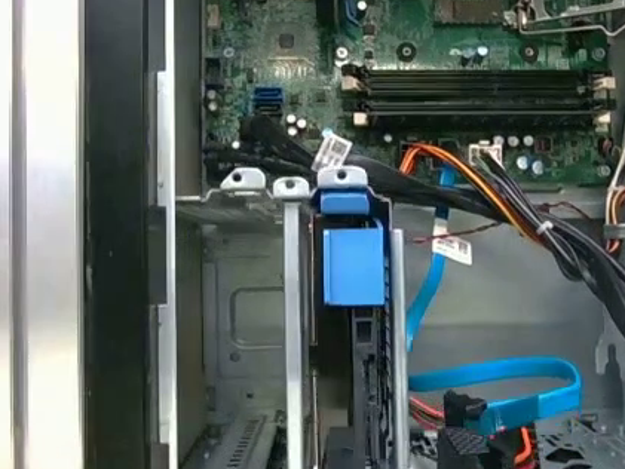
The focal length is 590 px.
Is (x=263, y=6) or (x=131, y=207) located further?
(x=263, y=6)

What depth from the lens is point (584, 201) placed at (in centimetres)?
34.8

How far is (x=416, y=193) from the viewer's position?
0.932 ft

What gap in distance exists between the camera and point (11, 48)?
1.224 feet

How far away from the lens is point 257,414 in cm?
34.5

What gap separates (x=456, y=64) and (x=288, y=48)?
0.100 meters

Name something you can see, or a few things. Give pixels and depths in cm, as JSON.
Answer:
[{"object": "disk", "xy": [354, 356], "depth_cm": 20.7}]

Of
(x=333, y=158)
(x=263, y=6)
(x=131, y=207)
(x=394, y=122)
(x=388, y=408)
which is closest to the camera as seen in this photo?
(x=131, y=207)

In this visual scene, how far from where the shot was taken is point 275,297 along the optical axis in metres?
0.359

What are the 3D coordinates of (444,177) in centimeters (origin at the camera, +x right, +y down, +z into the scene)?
(7.0, -3.0, 30.5)

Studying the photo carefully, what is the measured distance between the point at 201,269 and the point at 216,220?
4.4cm

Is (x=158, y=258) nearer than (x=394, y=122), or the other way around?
(x=158, y=258)

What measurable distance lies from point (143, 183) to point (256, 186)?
0.120 ft

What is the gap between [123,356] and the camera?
0.617 feet

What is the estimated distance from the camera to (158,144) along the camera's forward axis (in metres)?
0.197

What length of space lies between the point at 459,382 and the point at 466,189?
105 mm

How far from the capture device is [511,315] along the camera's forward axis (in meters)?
0.358

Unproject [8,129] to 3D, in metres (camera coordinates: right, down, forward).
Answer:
(-0.184, -0.064, 0.371)
